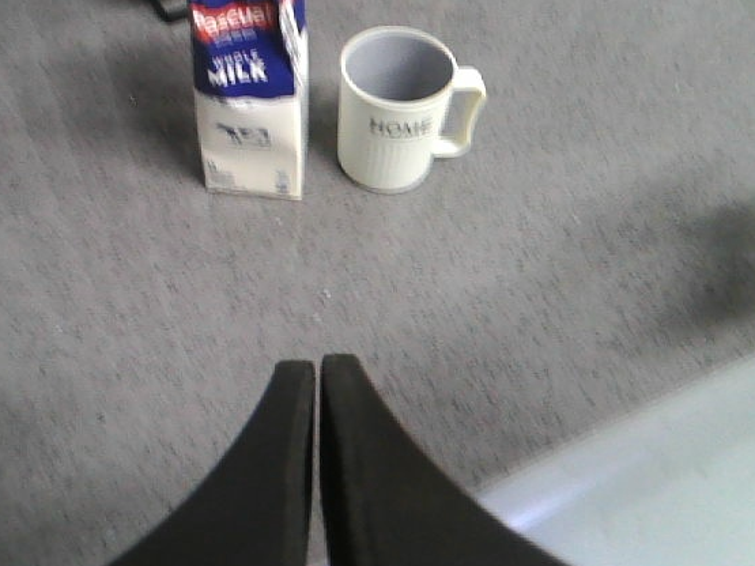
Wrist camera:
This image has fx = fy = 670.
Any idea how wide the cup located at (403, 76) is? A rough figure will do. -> 107 mm
